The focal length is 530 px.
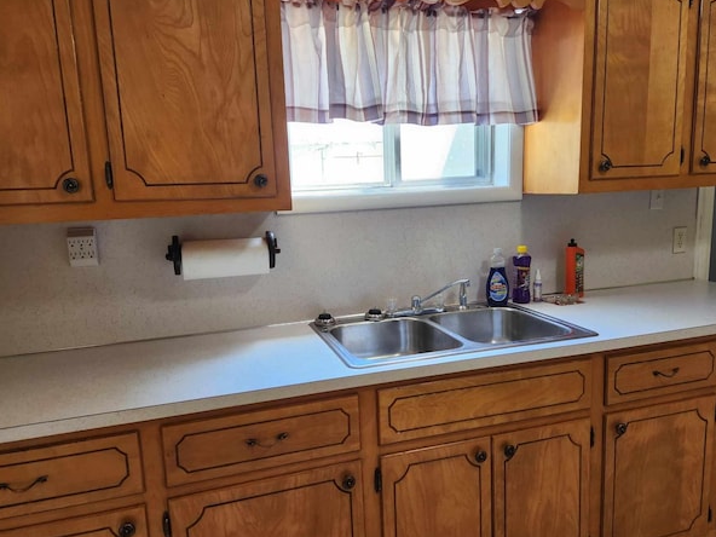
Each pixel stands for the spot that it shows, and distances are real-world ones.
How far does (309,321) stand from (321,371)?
521mm

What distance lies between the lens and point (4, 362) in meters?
1.60

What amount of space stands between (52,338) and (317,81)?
1180mm

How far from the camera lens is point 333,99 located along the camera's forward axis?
1.80 m

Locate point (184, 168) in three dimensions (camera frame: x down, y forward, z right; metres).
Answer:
(-0.27, 1.43, -0.47)

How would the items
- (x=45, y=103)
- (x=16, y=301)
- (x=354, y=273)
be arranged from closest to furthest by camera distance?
(x=45, y=103), (x=16, y=301), (x=354, y=273)

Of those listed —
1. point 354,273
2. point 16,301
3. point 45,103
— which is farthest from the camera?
point 354,273

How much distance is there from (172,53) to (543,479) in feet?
5.33

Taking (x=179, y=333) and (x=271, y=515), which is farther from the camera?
(x=179, y=333)

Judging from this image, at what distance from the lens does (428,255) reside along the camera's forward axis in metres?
2.05

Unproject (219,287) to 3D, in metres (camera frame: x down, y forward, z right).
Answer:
(0.06, 1.82, -0.47)

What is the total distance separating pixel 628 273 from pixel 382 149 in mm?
1222

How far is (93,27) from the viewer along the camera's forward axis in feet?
4.31

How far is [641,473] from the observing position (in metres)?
1.75

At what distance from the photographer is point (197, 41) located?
4.58 ft

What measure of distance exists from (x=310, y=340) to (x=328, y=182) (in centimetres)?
61

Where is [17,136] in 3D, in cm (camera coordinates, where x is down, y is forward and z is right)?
(-32, 130, -83)

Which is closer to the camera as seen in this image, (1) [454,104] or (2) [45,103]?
(2) [45,103]

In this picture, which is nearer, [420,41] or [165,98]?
[165,98]

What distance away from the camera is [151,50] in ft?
4.48

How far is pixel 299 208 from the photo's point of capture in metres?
1.84

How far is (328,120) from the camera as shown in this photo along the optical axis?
5.91ft

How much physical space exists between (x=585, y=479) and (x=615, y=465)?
0.37ft
